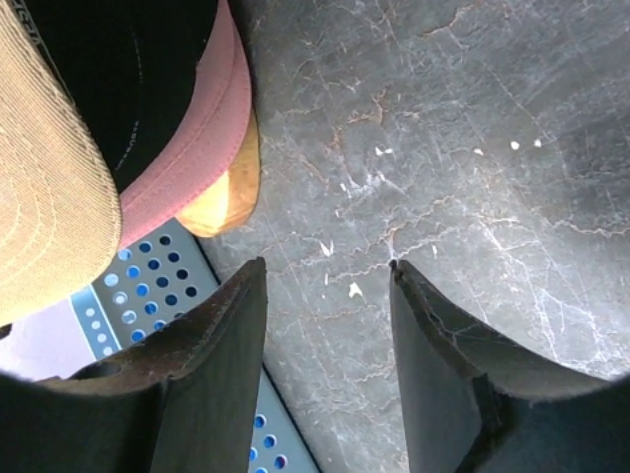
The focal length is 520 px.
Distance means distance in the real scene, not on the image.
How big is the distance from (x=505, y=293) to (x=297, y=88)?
12.4 cm

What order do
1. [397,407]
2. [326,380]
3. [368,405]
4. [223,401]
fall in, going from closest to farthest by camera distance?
[223,401]
[397,407]
[368,405]
[326,380]

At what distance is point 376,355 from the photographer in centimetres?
25.2

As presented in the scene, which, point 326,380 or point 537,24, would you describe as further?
point 326,380

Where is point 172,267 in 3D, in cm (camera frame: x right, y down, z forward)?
(-10.4, 2.2, 38.7)

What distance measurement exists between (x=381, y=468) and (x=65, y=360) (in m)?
0.663

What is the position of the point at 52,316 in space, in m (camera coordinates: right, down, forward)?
(-0.392, 0.119, 0.793)

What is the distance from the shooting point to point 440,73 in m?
0.162

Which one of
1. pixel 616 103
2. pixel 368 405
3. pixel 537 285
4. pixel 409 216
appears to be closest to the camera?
pixel 616 103

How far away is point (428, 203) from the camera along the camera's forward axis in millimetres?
187

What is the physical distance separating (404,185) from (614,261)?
0.079 metres

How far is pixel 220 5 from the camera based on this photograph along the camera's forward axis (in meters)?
0.202

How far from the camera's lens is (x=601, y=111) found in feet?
0.410

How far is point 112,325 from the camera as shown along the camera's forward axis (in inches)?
13.77

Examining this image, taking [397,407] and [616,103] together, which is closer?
[616,103]

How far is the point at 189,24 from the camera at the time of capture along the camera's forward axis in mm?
183

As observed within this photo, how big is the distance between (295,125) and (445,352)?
6.87 inches

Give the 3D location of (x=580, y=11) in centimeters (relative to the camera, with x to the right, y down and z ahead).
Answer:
(6.4, -5.4, 12.1)

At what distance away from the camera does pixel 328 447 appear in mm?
338

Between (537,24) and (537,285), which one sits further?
(537,285)

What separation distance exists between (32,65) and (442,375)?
110 millimetres

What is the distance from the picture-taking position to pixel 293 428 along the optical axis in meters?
0.368

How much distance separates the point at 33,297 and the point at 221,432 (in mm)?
110
